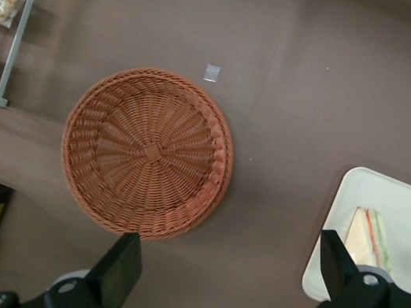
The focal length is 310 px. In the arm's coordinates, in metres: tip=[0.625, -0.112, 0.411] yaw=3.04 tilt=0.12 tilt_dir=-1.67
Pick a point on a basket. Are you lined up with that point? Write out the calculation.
Basket: at (147, 153)
Where the gripper would land: (244, 142)
Error right in the picture ~ -0.177 m
Error up in the picture ~ -0.016 m
Picture right, in the arm's axes = (cos(yaw), sin(yaw)) = (cos(3.04), sin(3.04)) = (-0.995, 0.101)
Picture up, in the arm's axes = (-sin(yaw), cos(yaw)) = (-0.101, -0.995)
Move = error right * picture right + error up * picture up = -0.177 * (-0.995, 0.101) + (-0.016) * (-0.101, -0.995) = (0.178, -0.002) m
Target = tip + move = (0.625, -0.112) + (0.178, -0.002) = (0.803, -0.114) m
Length of the move = sqrt(0.178**2 + (-0.002)**2) = 0.178 m
Lined up (within 0.02 m)? 0.178 >= 0.02, so no
